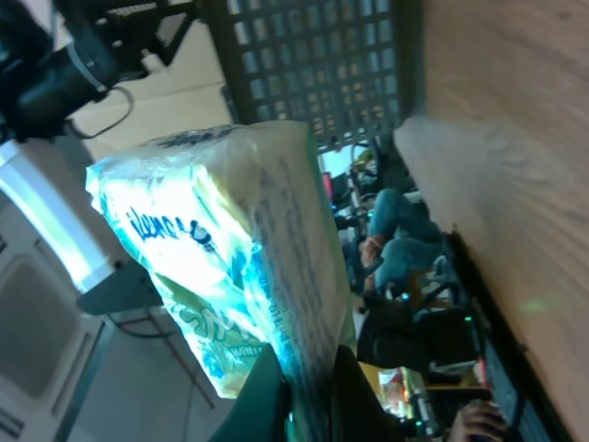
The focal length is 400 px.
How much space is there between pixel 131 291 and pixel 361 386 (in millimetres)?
422

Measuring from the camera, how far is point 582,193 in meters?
0.244

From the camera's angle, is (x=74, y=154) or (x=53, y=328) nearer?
(x=74, y=154)

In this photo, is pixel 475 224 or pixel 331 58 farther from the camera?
pixel 331 58

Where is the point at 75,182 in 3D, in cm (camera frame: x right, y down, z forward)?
(-24.8, -4.4, 46.8)

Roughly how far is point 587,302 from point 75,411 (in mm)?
2596

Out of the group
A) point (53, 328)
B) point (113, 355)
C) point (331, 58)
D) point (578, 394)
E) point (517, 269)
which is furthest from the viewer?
point (113, 355)

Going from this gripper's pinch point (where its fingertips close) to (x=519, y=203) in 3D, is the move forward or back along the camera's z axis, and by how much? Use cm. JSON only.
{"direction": "forward", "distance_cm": 24.0}

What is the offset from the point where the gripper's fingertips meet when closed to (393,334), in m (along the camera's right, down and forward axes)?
(0.106, 0.094, 0.350)

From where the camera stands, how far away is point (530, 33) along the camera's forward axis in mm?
271

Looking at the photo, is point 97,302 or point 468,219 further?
point 468,219

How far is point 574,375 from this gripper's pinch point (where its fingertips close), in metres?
0.302

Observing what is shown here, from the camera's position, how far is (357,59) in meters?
0.535

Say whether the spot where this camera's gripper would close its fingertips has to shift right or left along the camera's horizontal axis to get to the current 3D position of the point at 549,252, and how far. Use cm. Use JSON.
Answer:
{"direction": "right", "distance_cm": 19.5}

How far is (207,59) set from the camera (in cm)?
85.0

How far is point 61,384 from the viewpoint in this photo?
7.172 ft

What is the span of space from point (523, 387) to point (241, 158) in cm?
41.4

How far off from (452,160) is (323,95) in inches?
7.85

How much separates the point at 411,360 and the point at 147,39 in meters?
0.456

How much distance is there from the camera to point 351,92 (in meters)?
0.563

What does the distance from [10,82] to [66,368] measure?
2.270m

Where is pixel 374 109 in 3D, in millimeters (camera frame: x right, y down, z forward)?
(120, -164, 582)

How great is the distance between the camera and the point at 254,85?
54.0 centimetres

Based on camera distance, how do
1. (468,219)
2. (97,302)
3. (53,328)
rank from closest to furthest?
1. (97,302)
2. (468,219)
3. (53,328)

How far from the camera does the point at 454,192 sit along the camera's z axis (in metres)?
0.513

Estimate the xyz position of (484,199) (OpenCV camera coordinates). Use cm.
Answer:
(20.4, -2.3, 41.5)

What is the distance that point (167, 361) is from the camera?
3786mm
